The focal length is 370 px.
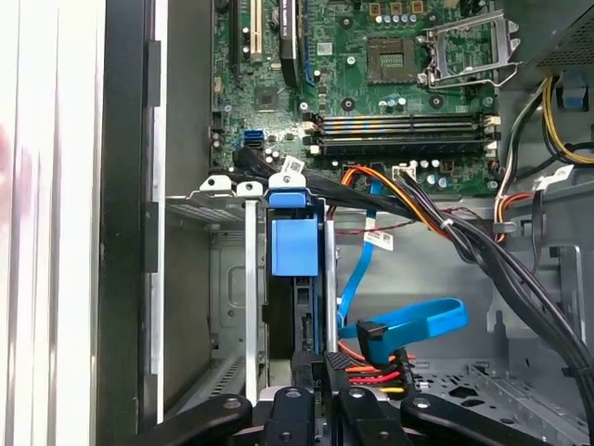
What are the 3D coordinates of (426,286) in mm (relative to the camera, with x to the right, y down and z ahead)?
(115, 51, 322)

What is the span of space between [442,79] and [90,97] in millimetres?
325

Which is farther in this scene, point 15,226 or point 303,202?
point 15,226

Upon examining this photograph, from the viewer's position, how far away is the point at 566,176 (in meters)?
0.227

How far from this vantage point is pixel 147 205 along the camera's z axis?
6.47 inches

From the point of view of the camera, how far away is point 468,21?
0.989ft

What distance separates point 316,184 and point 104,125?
0.435 ft

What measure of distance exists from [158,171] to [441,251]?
252 mm

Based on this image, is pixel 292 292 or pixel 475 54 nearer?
pixel 292 292

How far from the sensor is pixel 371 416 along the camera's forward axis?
0.330 ft

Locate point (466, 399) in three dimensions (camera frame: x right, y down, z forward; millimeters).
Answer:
(121, 120, 257)

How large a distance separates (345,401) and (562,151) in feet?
0.903

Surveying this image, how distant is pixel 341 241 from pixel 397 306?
7.6 centimetres

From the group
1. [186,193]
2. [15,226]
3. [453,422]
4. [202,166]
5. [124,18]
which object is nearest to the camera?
[453,422]

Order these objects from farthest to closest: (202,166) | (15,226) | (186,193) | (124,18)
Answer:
1. (15,226)
2. (202,166)
3. (186,193)
4. (124,18)

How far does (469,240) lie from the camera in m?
0.249

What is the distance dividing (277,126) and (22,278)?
276 millimetres

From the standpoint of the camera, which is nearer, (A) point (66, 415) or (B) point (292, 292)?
(B) point (292, 292)

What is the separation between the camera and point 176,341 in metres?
0.229

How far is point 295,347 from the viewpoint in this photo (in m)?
0.173

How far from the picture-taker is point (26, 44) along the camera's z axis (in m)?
0.362

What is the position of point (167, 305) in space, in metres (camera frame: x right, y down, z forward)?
(-0.076, 0.046, 0.219)

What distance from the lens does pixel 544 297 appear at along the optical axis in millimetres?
208
